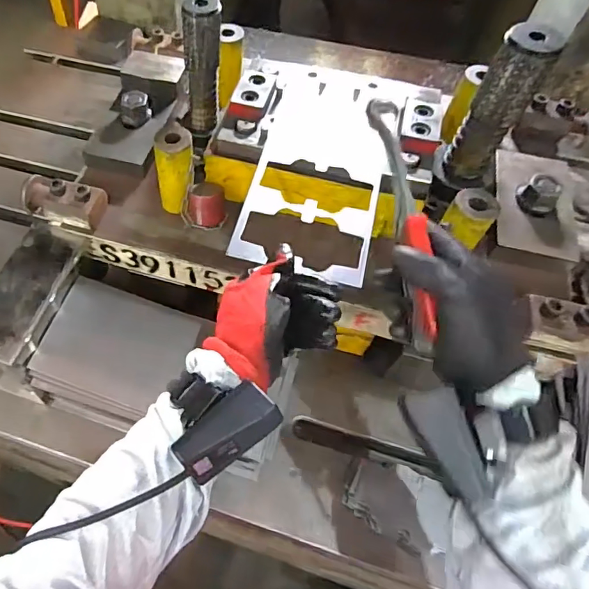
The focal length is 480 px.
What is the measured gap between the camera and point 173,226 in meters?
0.538

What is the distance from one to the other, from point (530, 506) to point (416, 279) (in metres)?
0.152

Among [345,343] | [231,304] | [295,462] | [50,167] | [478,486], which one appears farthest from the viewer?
[50,167]

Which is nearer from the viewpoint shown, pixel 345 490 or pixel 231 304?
pixel 231 304

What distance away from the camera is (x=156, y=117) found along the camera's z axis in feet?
1.978

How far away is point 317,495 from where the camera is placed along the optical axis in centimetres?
53.7

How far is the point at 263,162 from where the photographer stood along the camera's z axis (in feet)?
1.607

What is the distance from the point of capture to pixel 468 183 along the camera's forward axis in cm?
55.9

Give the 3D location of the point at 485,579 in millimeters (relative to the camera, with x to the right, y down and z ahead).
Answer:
(110, 174, 321)

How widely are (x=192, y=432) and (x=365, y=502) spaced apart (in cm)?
29.0

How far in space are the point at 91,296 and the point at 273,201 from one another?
8.82 inches

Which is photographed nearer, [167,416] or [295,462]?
[167,416]

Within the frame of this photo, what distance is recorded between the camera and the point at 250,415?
306 mm

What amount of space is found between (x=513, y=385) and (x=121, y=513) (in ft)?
0.853

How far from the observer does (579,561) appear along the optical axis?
1.024ft

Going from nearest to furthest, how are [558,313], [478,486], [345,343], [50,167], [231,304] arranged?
[478,486] < [231,304] < [558,313] < [345,343] < [50,167]

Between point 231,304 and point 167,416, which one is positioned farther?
point 231,304

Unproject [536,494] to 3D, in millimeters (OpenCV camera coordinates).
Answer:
(137, 118, 318)

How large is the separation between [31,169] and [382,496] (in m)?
0.716

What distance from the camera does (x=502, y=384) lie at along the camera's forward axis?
327 mm

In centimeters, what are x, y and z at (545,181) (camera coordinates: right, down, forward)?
(26.1, -12.3, 58.2)

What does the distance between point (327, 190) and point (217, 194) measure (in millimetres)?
118

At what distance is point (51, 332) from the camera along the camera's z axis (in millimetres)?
478
